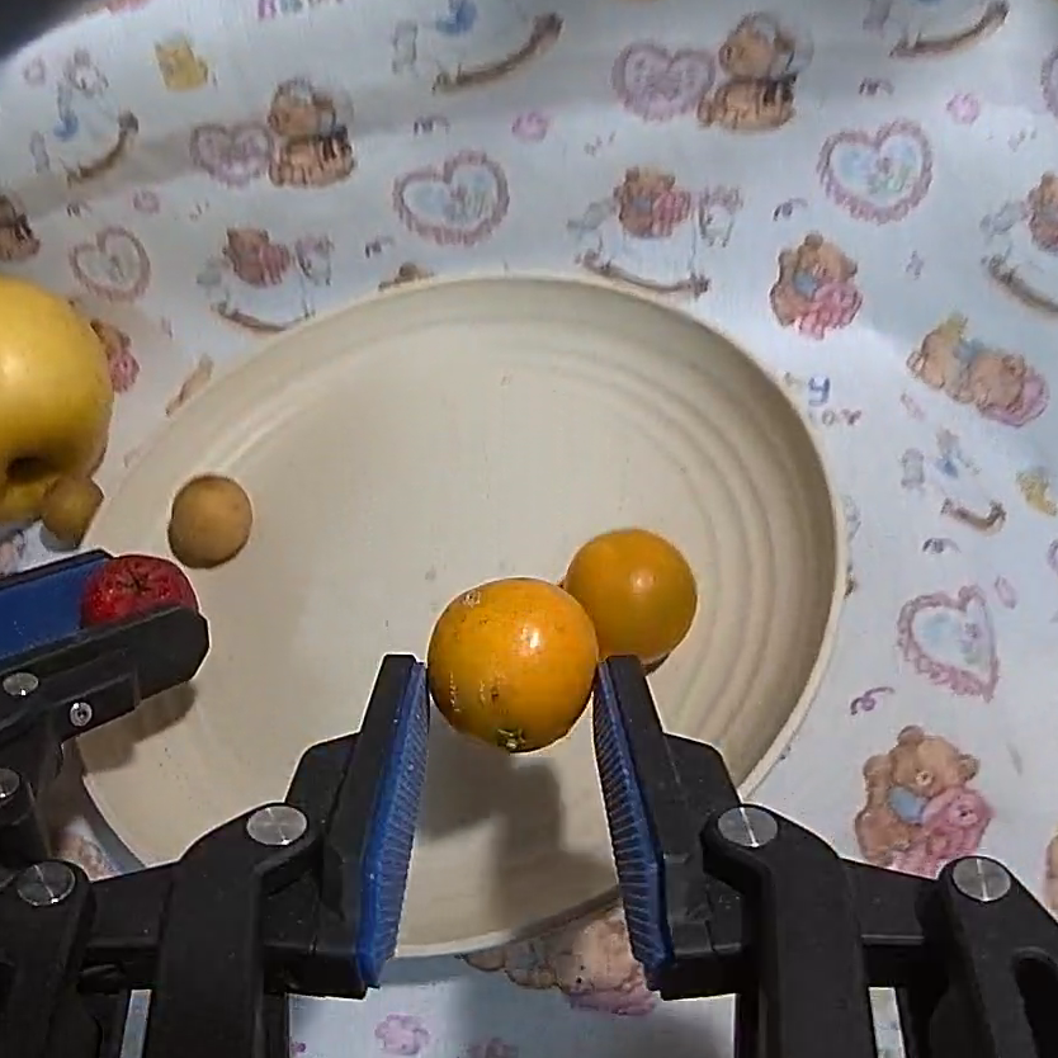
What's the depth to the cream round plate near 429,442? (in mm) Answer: about 226 mm
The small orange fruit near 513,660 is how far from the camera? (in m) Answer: about 0.113 m
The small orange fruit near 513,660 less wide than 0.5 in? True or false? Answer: false
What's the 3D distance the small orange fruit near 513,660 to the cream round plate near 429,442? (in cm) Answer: about 12.1 cm
